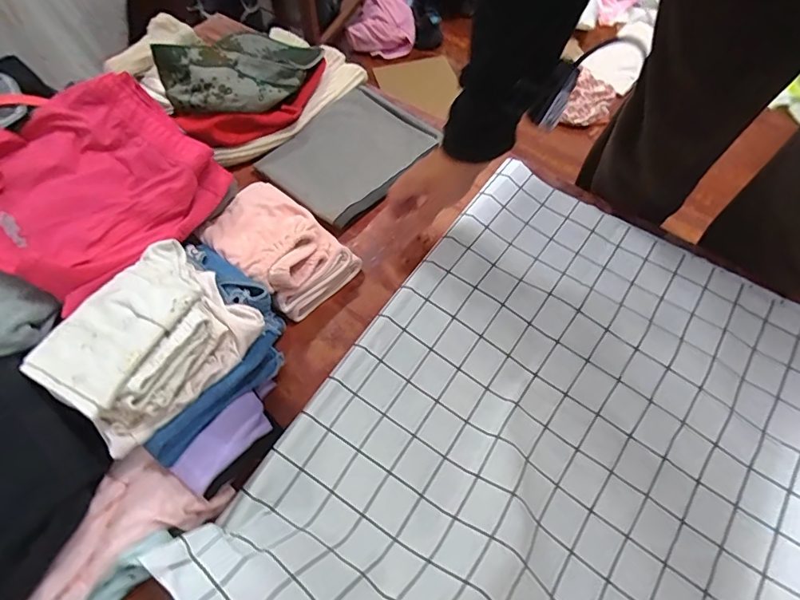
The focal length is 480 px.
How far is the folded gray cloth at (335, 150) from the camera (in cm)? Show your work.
Edges: (254, 167), (439, 132)
True size ≈ 27.4 cm
Apparent size = sqrt((439 - 254)^2 + (167 - 132)^2) = 188 px
Distance from the camera = focal length * true size / apparent size = 480 * 27.4 / 188 = 70.0 cm
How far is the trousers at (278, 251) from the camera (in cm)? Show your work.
Edges: (233, 199), (337, 292)
True size ≈ 17.4 cm
Apparent size = sqrt((337 - 233)^2 + (292 - 199)^2) = 140 px
Distance from the camera = focal length * true size / apparent size = 480 * 17.4 / 140 = 59.7 cm
